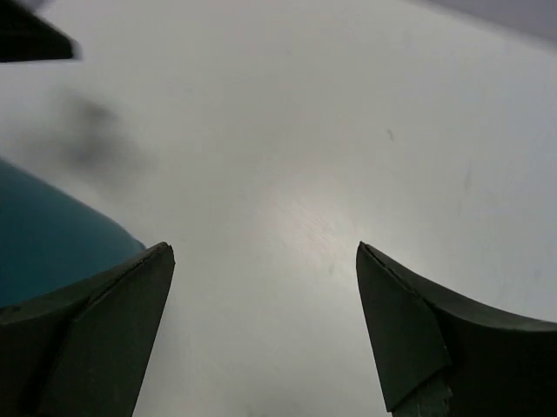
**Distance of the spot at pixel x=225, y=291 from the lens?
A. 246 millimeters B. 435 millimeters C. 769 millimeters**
B

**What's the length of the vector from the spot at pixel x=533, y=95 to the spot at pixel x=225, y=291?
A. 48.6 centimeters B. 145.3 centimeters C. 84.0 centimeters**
A

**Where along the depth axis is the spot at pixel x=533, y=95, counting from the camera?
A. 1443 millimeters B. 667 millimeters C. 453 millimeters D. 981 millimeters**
C

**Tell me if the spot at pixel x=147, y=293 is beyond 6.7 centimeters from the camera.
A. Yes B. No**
A

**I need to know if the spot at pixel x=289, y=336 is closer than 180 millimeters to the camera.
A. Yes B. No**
B

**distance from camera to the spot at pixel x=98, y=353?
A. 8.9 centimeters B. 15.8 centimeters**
A

